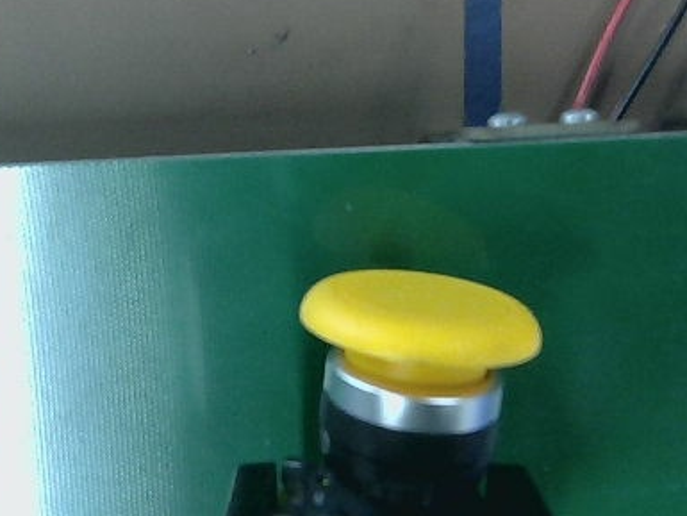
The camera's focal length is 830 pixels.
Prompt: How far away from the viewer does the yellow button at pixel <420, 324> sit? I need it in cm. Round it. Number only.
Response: 14

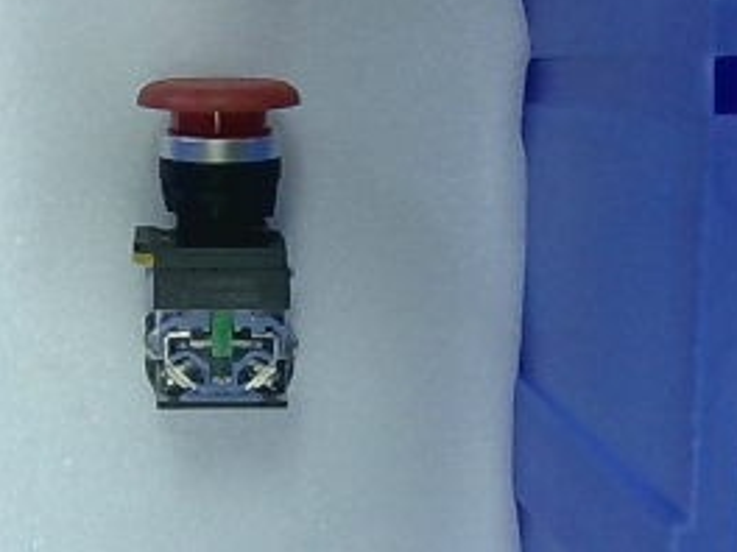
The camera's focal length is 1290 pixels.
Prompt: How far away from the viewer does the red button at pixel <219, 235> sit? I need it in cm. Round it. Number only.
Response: 31

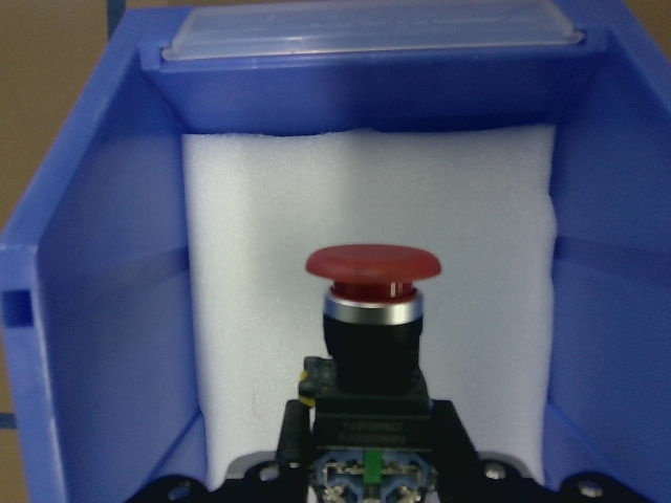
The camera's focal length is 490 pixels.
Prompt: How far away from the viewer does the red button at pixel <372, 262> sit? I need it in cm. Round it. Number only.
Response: 13

